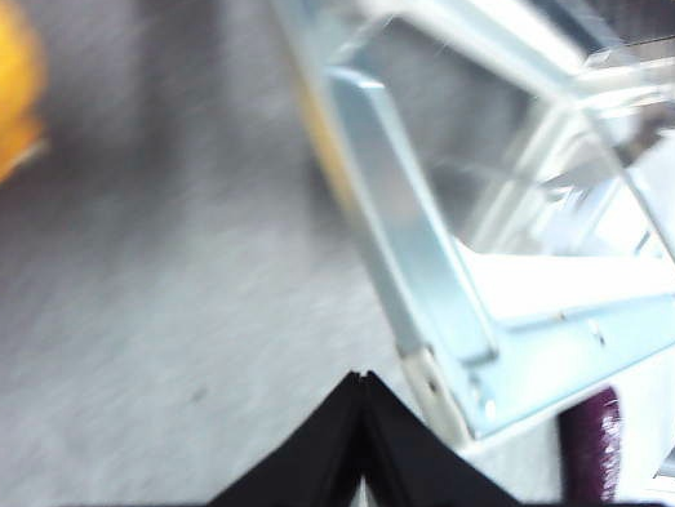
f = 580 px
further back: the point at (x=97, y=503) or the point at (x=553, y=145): the point at (x=553, y=145)
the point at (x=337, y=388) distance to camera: 119 mm
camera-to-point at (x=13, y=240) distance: 156 mm
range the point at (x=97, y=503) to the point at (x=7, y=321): 60 mm
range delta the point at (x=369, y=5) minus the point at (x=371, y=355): -111 mm
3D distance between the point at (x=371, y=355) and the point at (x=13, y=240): 157 mm
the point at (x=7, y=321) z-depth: 154 mm
